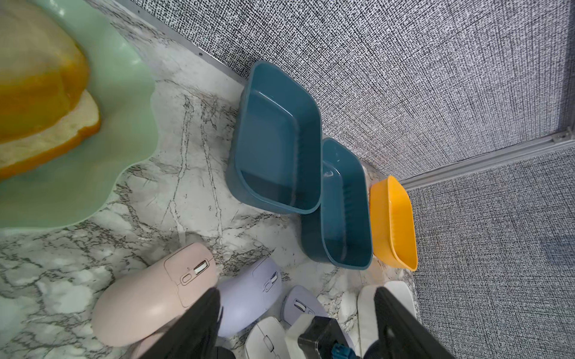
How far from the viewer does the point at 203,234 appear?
263 millimetres

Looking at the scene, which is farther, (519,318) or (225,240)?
(519,318)

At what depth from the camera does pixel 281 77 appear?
0.371 metres

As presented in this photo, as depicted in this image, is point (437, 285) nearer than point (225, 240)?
No

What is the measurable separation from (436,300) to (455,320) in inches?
2.42

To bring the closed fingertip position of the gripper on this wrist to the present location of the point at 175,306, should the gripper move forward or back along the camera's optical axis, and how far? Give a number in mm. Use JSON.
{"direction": "forward", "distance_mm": 102}

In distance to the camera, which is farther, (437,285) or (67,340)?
(437,285)

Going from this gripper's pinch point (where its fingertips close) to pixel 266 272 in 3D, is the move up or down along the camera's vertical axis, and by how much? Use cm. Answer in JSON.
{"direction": "down", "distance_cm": 6.6}

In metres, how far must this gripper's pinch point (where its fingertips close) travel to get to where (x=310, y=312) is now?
0.251

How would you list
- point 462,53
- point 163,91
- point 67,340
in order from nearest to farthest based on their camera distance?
point 67,340 < point 163,91 < point 462,53

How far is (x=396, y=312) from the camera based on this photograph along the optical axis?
7.5 centimetres

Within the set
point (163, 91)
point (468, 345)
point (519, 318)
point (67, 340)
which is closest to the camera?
point (67, 340)

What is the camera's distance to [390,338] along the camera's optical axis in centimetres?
7.7

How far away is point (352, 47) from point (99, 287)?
1.549ft

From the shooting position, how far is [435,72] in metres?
0.411

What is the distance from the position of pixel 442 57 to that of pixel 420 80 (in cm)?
4.9

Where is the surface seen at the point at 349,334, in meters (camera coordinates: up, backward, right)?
(-0.279, -0.396, 0.110)

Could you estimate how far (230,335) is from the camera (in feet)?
0.805

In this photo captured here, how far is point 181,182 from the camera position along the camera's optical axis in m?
0.261

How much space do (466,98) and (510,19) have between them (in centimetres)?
15.9

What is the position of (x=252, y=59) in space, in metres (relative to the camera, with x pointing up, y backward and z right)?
(0.221, -0.385, -0.079)

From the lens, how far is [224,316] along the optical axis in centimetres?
23.4

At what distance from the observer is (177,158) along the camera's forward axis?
26.6cm

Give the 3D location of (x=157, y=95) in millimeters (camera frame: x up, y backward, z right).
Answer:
(110, -270, -182)

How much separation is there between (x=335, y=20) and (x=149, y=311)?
17.35 inches

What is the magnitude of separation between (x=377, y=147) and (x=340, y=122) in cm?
16.9

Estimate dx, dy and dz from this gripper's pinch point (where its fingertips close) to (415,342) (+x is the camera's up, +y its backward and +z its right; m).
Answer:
(0.004, 0.033, 0.038)
